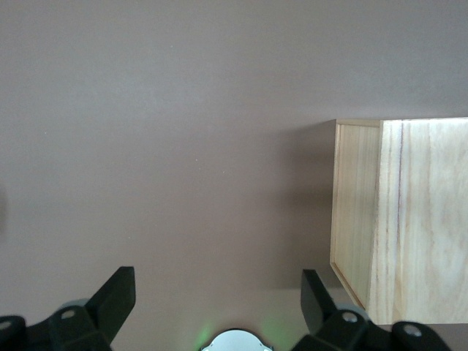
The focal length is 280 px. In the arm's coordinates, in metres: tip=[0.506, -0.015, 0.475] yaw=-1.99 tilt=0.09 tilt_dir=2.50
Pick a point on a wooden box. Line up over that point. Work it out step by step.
Wooden box: pixel (398, 259)
Where the gripper would land: (235, 169)
Error right in the image: about 0.266 m
Error up in the image: about -0.122 m
Image right, in the arm's axes = (cos(yaw), sin(yaw)) = (cos(-1.99), sin(-1.99)) = (-0.407, -0.913)
Image up, in the arm's axes = (-sin(yaw), cos(yaw)) = (0.913, -0.407)
Move = error right * image right + error up * image up = 0.266 * (-0.407, -0.913) + (-0.122) * (0.913, -0.407) = (-0.220, -0.193) m
Target = tip + move = (0.506, -0.015) + (-0.220, -0.193) = (0.286, -0.208) m
Distance to move = sqrt((-0.220)^2 + (-0.193)^2) = 0.293 m
Lined up already (within 0.02 m)? 0.293 >= 0.02, so no
